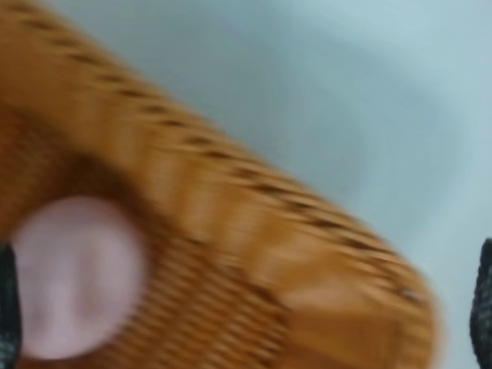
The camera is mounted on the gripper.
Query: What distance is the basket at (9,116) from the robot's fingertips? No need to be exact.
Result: 0.25 m.
